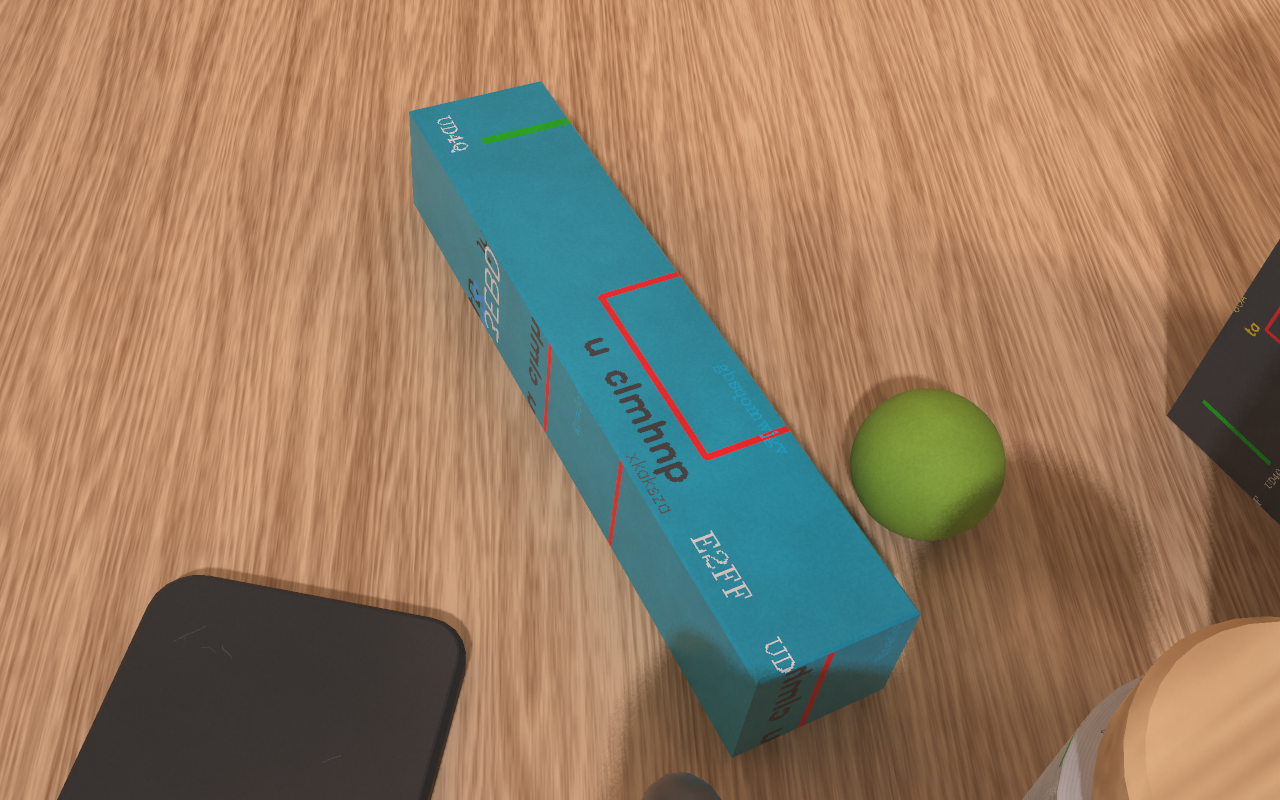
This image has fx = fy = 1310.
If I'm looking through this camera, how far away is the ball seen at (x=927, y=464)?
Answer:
32.4 centimeters
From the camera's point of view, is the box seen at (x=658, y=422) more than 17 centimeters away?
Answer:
Yep
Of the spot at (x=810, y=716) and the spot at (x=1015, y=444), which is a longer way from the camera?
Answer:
The spot at (x=1015, y=444)
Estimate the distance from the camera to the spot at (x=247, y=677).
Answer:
30.0 centimeters
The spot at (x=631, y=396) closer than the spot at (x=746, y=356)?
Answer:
Yep
